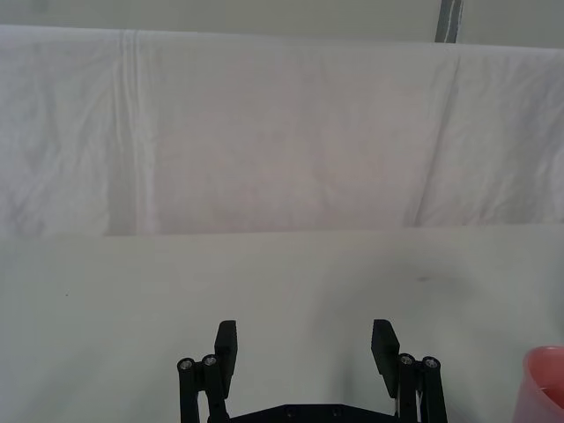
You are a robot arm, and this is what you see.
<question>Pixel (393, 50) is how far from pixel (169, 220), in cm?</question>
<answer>Close to 44.4cm.</answer>
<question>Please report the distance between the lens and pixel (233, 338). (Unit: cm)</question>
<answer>Close to 16.6cm.</answer>
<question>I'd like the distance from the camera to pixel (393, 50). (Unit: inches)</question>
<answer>Roughly 20.1in from the viewpoint.</answer>
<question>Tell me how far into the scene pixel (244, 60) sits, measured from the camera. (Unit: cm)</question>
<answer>49.3cm, roughly.</answer>
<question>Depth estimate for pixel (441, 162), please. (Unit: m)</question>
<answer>0.600m.</answer>
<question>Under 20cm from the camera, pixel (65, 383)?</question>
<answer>No.</answer>
